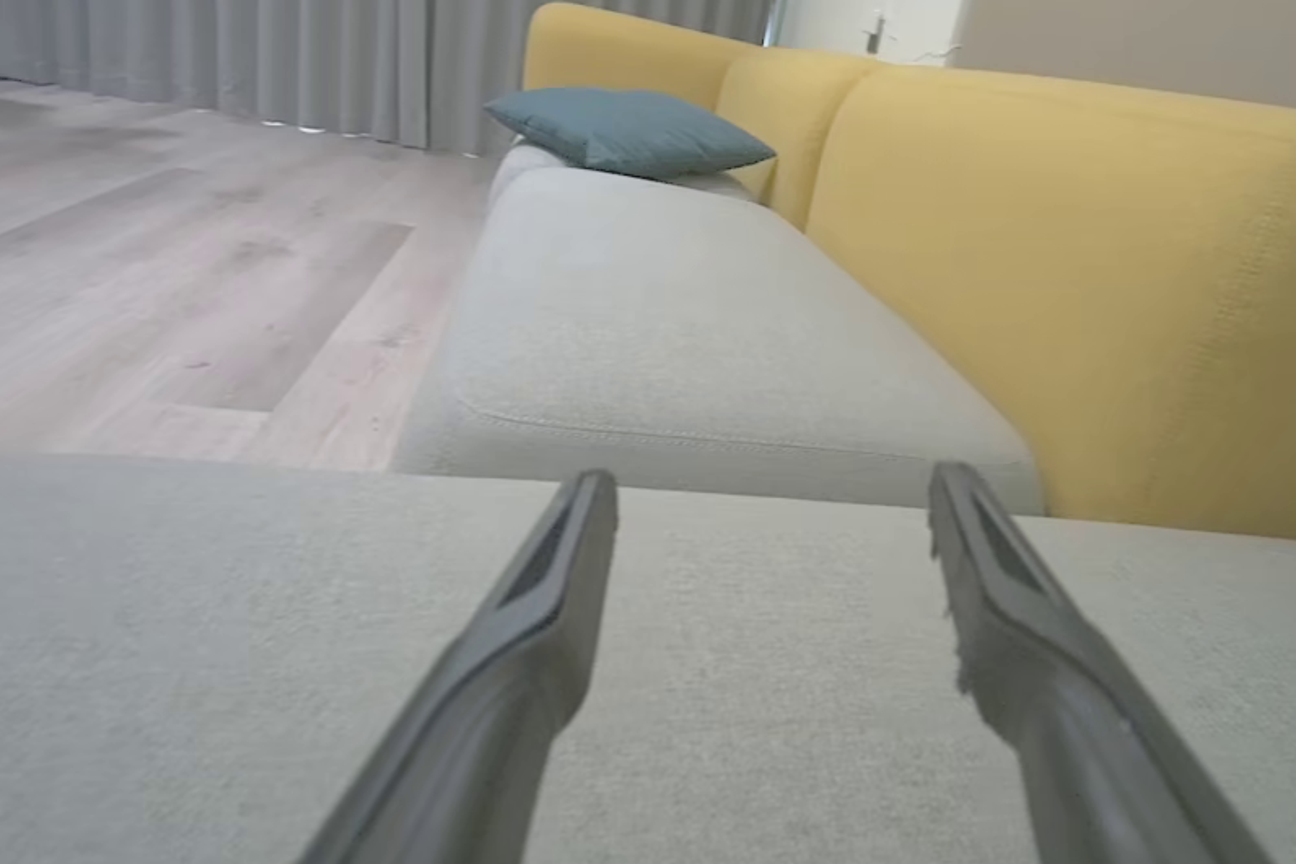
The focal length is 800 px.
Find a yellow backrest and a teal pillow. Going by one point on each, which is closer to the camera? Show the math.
Yellow backrest: pixel (1184, 267), depth ≈ 66.2 cm
Teal pillow: pixel (634, 132), depth ≈ 162.7 cm
Compare the depths: 66.2 < 162.7
Answer: yellow backrest
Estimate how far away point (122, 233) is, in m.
1.693
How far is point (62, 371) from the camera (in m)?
1.127
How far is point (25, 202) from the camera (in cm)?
173.2
